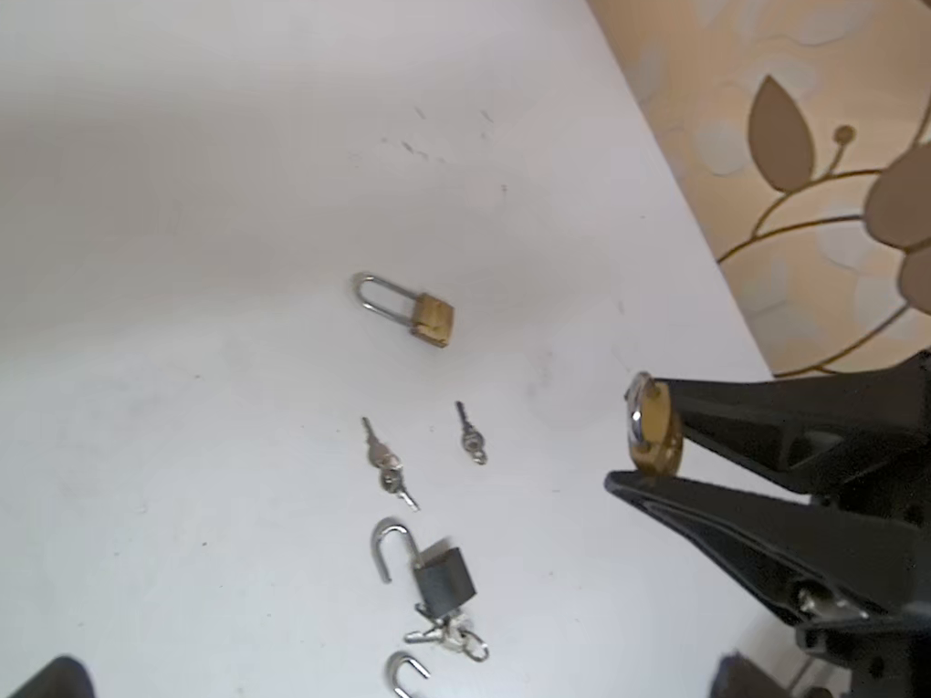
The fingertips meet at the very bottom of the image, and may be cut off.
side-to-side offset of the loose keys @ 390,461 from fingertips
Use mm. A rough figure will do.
left by 5 millimetres
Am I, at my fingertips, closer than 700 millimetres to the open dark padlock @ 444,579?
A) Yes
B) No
A) Yes
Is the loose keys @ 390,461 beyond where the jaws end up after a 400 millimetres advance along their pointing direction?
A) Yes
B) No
B) No
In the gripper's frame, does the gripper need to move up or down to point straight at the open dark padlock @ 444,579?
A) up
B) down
B) down
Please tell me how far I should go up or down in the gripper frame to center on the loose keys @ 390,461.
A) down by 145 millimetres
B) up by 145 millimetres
A) down by 145 millimetres
